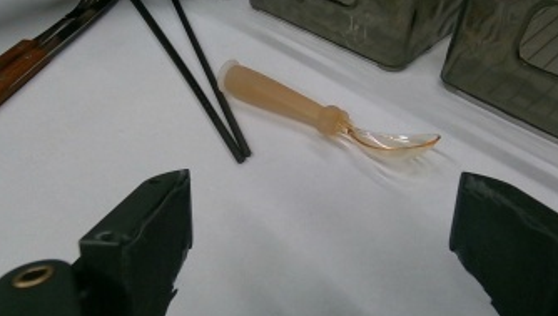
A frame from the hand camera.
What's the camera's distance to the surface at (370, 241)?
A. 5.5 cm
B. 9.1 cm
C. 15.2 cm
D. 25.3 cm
C.

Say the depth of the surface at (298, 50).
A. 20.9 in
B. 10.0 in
B.

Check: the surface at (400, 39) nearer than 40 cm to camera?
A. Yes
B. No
A.

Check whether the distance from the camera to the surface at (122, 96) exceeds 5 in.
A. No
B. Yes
B.

